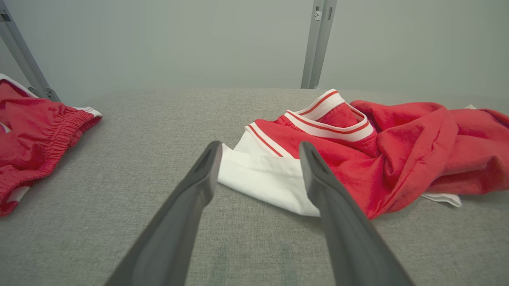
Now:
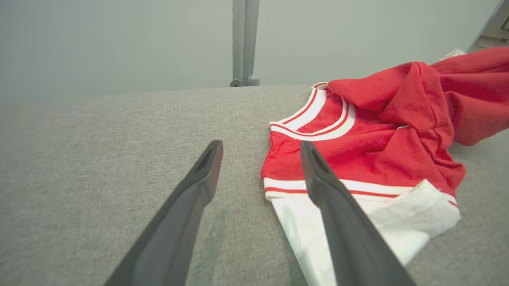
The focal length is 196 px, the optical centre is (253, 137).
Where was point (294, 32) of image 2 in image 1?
[360, 51]
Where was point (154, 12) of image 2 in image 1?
[252, 35]
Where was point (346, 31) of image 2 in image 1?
[412, 52]
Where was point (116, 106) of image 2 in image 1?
[240, 92]
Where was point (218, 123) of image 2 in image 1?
[307, 105]
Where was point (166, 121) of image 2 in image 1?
[273, 101]
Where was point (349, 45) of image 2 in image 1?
[415, 64]
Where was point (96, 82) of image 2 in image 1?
[202, 84]
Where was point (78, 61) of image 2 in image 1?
[194, 68]
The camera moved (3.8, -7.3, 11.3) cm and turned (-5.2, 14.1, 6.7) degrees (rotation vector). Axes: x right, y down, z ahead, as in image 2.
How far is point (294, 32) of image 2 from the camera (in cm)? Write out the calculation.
Same point in image 1: (360, 51)
Lens distortion: small
Corrected for the turn = (360, 51) rotated by (5.2, -14.1, -6.7) degrees = (296, 29)
Shift in y = 29 - 32 = -3 px, too small to triangulate
Depth: about 57.4 cm
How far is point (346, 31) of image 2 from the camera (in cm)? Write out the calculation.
Same point in image 1: (412, 52)
Lens distortion: too large to triangulate
Depth: about 61.7 cm
